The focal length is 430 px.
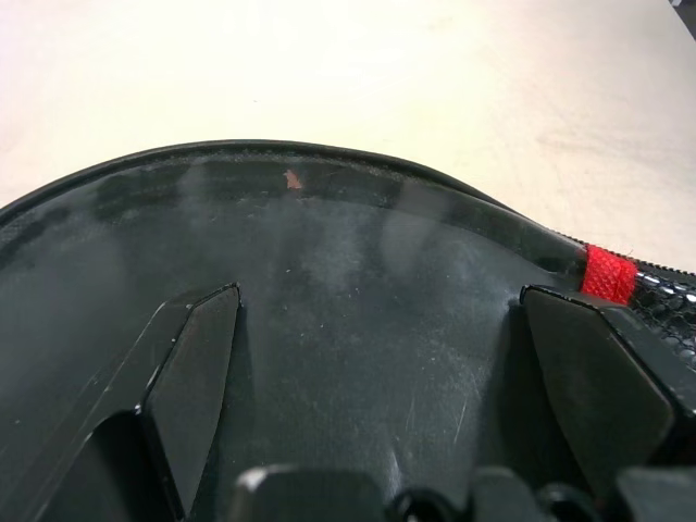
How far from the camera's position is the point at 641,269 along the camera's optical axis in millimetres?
101

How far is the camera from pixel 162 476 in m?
0.061

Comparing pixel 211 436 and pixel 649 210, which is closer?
pixel 211 436

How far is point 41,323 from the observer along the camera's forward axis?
4.05 inches

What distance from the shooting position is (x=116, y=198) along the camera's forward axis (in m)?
0.126

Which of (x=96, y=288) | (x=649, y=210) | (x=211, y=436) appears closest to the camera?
(x=211, y=436)

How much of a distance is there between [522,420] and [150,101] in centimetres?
18.3

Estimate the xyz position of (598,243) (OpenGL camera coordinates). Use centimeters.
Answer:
(8.1, 0.7, -13.9)

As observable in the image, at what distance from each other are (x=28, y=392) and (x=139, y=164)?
2.80 inches

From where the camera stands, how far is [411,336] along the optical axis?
0.101m

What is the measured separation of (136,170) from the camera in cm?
13.1

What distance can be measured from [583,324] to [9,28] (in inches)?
11.28

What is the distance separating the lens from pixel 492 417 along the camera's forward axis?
0.092 metres

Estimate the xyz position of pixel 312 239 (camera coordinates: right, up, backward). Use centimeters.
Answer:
(-1.0, 0.6, -11.8)

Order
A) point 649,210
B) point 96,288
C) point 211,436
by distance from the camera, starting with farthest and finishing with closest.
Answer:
point 649,210, point 96,288, point 211,436

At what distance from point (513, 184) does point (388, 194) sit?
0.056m

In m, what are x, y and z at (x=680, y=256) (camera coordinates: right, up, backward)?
(0.106, 0.002, -0.135)

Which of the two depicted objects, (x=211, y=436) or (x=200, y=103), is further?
(x=200, y=103)

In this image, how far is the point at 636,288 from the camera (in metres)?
0.099

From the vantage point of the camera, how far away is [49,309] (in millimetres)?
105

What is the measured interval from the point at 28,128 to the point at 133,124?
40 millimetres

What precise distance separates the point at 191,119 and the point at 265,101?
0.032 m

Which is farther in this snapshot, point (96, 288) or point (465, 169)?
point (465, 169)
